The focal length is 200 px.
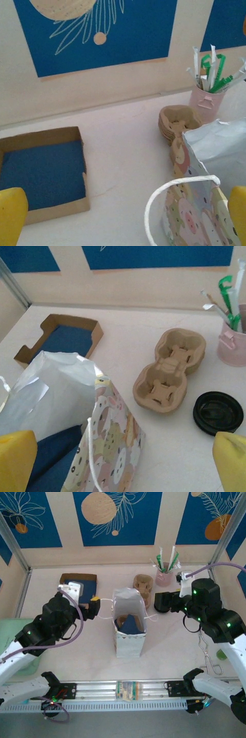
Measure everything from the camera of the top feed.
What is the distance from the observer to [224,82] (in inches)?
19.50

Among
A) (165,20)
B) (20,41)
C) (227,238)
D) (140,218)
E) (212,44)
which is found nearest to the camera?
(227,238)

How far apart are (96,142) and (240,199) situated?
0.500 metres

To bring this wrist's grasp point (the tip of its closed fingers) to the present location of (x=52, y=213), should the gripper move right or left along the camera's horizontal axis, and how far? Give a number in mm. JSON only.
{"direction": "left", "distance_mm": 141}

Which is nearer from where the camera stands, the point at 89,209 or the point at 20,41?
the point at 89,209

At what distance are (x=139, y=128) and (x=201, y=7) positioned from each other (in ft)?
1.330

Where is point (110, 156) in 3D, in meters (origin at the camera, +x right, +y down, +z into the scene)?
(-0.033, 0.089, 0.534)

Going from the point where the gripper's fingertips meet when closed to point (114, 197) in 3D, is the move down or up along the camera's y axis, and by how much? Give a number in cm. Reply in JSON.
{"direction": "down", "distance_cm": 13.3}

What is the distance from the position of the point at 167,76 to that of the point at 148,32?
188 mm

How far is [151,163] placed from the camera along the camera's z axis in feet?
1.705

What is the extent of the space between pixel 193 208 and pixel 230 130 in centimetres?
11.1

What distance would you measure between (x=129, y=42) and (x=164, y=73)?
0.617ft

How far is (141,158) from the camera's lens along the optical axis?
1.744 ft

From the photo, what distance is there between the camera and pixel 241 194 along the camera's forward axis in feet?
0.275

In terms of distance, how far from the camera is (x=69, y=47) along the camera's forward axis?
0.549 meters

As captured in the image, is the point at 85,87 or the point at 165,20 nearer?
the point at 165,20

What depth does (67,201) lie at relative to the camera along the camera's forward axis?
0.438 m

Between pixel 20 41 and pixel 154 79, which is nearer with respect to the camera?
pixel 20 41

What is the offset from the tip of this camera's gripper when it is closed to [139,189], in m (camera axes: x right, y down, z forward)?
(0.036, 0.119, 0.374)

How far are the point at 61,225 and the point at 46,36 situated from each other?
44.7 centimetres

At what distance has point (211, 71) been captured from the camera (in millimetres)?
508

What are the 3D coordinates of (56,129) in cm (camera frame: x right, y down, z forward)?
(-17.4, 1.8, 52.8)

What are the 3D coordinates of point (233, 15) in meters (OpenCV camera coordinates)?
(0.360, -0.349, 0.648)

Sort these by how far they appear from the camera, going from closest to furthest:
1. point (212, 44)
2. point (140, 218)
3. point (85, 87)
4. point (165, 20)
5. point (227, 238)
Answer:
1. point (227, 238)
2. point (140, 218)
3. point (165, 20)
4. point (85, 87)
5. point (212, 44)

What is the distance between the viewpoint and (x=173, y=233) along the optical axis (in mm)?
345

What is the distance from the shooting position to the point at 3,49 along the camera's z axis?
0.497 metres

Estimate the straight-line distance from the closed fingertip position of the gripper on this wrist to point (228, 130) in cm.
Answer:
21.6
